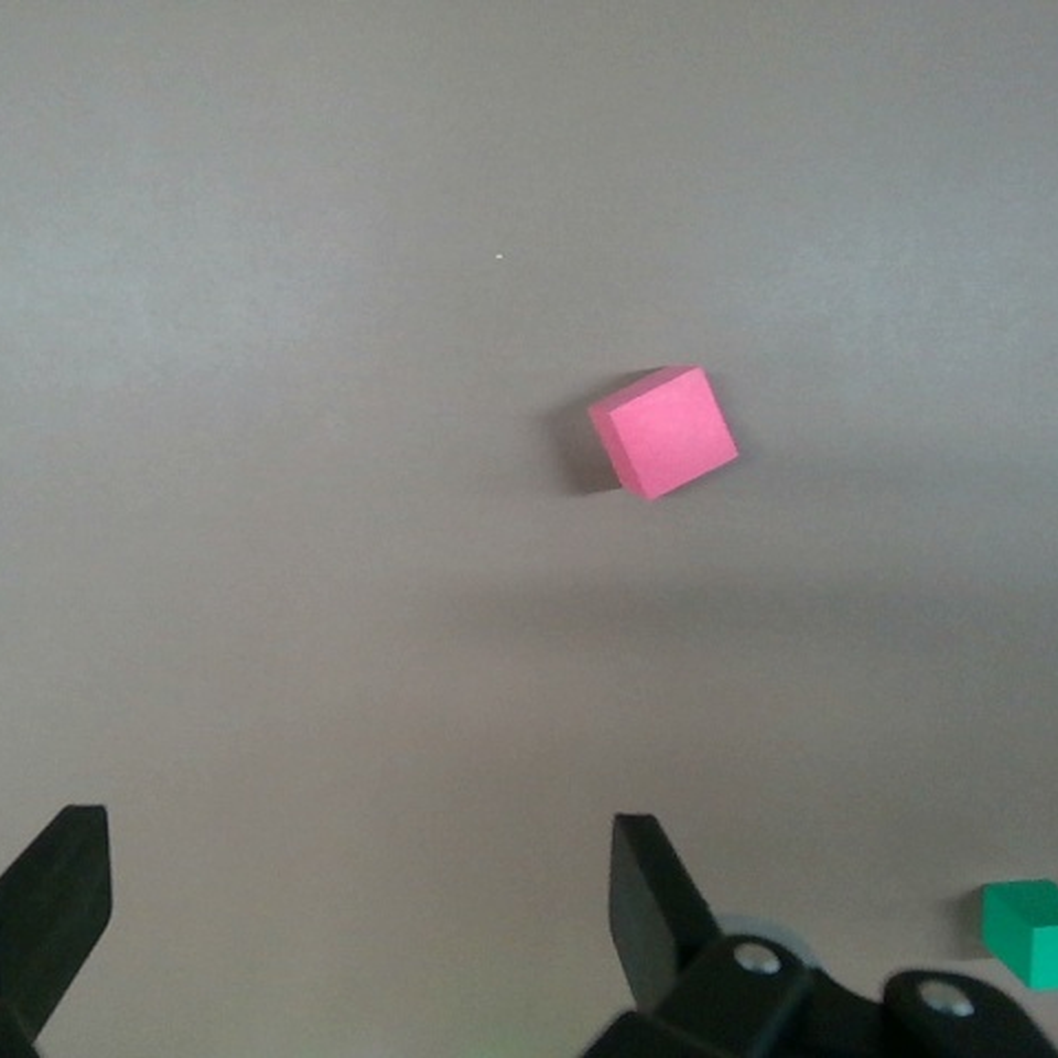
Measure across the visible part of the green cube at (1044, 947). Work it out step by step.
Real size ≈ 7.3 cm
Opposite edges: (1044, 880), (1044, 988)
Size in the image = 988 - 880 = 108 px
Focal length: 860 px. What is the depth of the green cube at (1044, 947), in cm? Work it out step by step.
Distance = focal length · real size / size in the image = 860 · 7.3 / 108 = 58.1 cm
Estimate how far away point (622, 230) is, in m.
0.535
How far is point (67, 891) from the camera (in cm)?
13.3
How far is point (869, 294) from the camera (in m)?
0.543
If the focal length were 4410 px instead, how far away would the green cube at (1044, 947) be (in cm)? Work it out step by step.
Distance = focal length · real size / size in the image = 4410 · 7.3 / 108 = 298.1 cm
